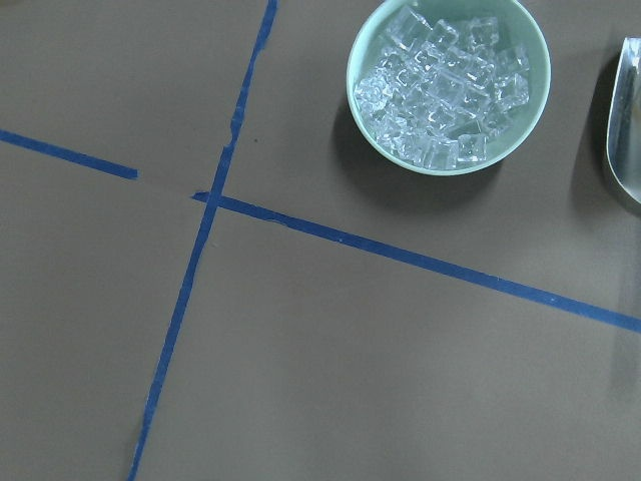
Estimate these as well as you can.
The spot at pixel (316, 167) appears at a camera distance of 38.2 cm.
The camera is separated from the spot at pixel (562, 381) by 35.5 cm.
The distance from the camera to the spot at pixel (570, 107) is 35.9 cm.
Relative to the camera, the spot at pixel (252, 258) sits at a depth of 38.7 cm.
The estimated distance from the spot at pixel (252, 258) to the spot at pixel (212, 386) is 11.3 cm.
